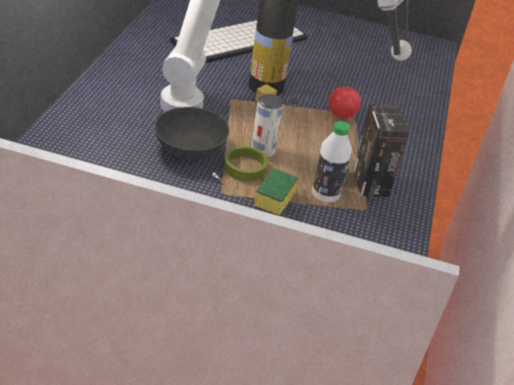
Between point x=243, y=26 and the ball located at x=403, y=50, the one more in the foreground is the ball located at x=403, y=50.
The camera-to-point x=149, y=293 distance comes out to 126cm.
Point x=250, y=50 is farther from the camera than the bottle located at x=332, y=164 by 49cm.
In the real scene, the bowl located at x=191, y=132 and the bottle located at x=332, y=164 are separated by 35cm, point to point.
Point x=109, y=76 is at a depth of 175cm.
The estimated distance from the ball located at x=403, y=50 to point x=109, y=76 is 71cm.
